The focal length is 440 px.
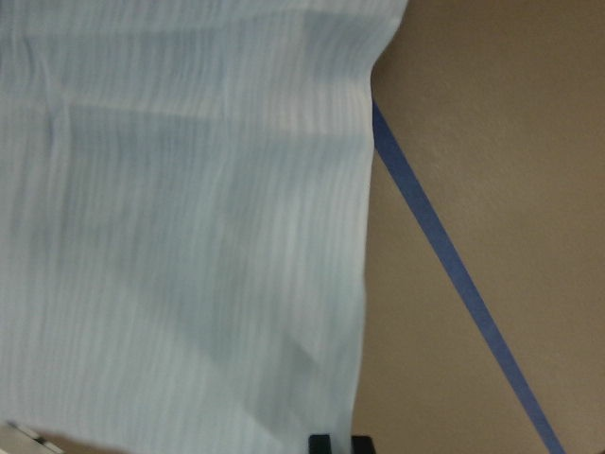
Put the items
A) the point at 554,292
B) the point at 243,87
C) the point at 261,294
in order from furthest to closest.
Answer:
the point at 554,292 → the point at 261,294 → the point at 243,87

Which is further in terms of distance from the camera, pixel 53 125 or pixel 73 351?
pixel 73 351

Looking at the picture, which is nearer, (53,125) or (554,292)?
(53,125)

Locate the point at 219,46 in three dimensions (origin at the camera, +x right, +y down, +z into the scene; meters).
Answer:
(-0.036, -0.077, 0.188)

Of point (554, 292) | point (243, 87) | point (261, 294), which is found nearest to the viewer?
point (243, 87)

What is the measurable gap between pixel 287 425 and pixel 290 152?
0.134m

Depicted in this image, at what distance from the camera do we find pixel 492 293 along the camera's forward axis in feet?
0.831

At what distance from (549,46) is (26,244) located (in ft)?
0.868

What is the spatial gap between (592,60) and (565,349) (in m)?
0.177

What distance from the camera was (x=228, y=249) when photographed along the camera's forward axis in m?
0.217

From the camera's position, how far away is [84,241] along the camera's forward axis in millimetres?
216

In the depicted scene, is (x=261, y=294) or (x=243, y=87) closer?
(x=243, y=87)

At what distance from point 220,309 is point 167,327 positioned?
31mm

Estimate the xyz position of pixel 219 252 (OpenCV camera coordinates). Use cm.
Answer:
(-4.2, 1.3, 21.8)

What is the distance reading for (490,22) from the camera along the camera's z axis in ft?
0.625

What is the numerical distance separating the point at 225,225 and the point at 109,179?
5.9 centimetres

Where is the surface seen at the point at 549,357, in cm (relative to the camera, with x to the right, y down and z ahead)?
(15.8, 8.4, 28.0)

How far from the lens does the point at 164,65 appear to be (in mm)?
192

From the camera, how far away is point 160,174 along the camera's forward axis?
209 mm

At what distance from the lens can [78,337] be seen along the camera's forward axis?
0.748 feet

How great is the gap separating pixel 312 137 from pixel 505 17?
0.323 feet

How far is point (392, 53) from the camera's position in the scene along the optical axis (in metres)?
0.193

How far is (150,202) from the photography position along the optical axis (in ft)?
0.699
